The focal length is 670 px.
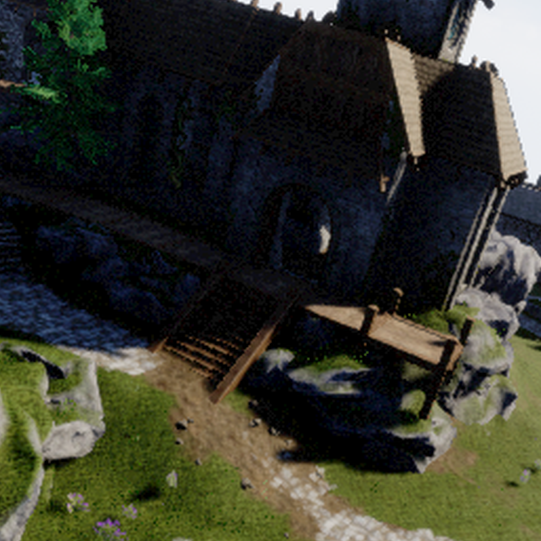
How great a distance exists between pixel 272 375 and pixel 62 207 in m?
12.4

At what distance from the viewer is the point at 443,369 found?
22.7m

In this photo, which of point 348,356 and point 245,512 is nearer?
point 245,512

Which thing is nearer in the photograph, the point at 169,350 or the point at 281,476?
the point at 281,476

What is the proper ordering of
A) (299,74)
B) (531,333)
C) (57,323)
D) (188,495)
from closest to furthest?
(188,495) < (57,323) < (299,74) < (531,333)

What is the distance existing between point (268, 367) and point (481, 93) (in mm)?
13653

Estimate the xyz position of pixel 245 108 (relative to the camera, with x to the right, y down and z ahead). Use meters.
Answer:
(-0.91, -6.02, 28.23)

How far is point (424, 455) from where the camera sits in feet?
76.5

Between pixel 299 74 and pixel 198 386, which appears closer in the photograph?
pixel 198 386

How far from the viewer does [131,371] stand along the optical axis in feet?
71.5

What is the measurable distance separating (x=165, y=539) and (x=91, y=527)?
194 cm

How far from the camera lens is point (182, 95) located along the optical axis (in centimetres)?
3187

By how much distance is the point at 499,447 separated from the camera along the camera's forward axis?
26.5 meters

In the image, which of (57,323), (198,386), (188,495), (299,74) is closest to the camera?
(188,495)

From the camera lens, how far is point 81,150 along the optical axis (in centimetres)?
3362

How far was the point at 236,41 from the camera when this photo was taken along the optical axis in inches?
1230

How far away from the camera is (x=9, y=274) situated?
2666cm

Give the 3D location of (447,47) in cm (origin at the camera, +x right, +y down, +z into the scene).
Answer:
(716, -861, 2896)

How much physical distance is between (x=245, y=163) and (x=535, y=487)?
16870mm

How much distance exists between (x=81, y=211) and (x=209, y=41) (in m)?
9.22

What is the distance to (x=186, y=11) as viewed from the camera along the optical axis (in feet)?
106

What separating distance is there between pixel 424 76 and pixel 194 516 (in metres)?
18.8

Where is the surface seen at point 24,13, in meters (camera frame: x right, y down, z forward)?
(-15.32, -15.45, 47.52)
